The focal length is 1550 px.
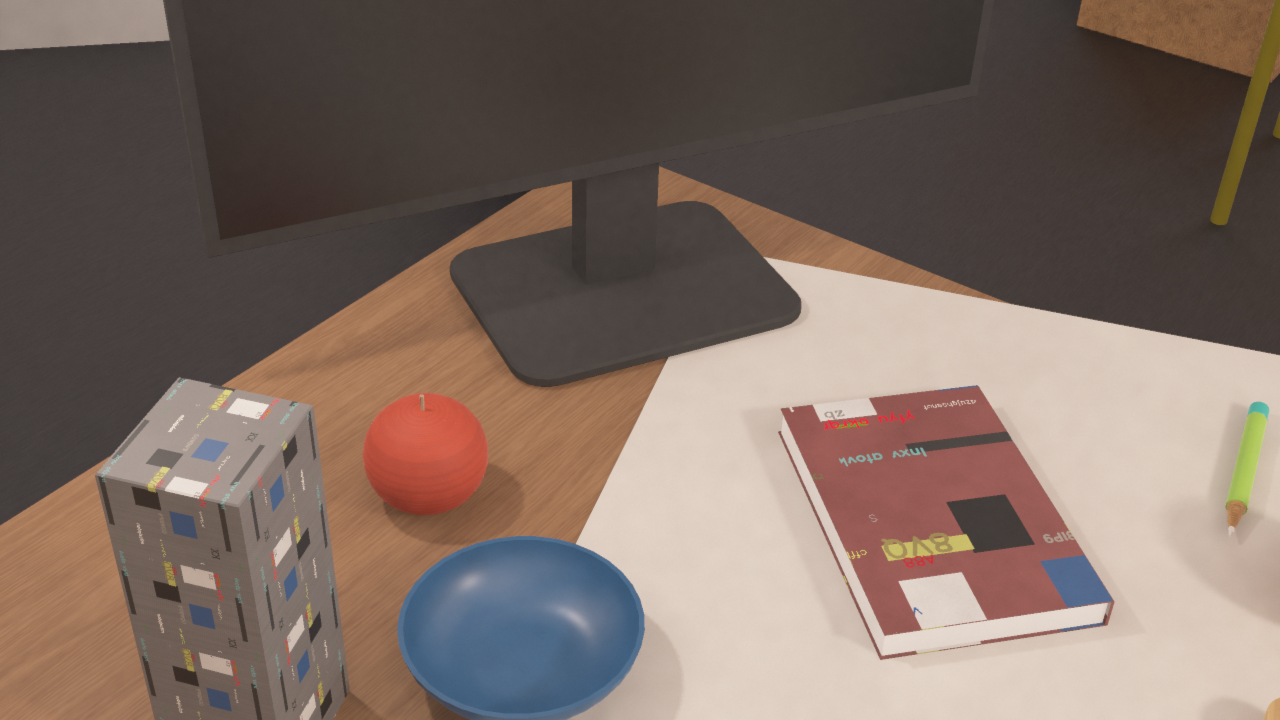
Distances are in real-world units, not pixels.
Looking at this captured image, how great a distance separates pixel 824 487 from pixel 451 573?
0.757 ft

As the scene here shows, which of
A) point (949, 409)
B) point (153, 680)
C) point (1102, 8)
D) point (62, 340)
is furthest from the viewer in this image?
point (1102, 8)

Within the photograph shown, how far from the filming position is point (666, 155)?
106.6 centimetres

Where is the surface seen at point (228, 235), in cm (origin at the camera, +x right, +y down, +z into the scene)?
(-25.3, -7.7, 95.5)

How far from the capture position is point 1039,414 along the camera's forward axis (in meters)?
1.025

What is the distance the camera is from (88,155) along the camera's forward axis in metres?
2.763

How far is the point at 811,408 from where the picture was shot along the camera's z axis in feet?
3.253

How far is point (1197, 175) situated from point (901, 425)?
6.744 feet

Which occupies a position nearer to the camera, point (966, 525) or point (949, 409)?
point (966, 525)

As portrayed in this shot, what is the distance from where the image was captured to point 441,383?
1037 mm

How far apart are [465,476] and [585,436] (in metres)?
0.116

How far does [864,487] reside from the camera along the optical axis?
932 mm

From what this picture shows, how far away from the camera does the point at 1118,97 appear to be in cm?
305.2

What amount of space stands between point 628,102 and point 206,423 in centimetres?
43.1

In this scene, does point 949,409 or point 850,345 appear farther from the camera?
point 850,345

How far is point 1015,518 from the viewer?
0.914 meters

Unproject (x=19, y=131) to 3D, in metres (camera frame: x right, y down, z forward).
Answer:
(-1.129, -0.416, 2.825)
